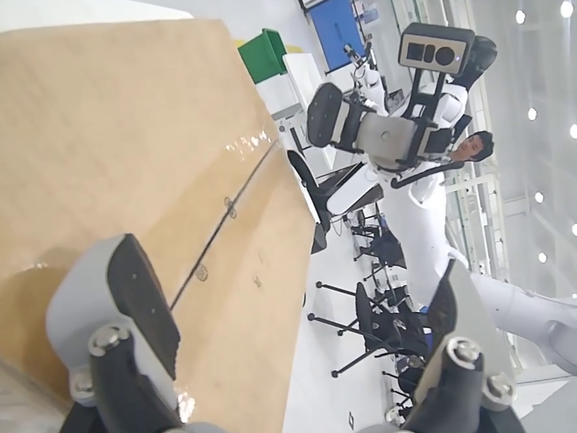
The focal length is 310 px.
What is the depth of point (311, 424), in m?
2.183
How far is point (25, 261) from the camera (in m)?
0.092
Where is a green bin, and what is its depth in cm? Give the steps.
Pixel: (262, 54)
Endpoints: (256, 37), (274, 75)
Span in the image = √((274 − 256)² + (75 − 37)²) = 42 px
Actual span ≈ 22.4 cm
Depth = focal length × actual span ÷ span in the image = 310 × 22.4 ÷ 42 = 165.3 cm
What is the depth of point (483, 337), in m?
0.089
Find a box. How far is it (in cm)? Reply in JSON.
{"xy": [12, 150], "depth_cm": 9.5}
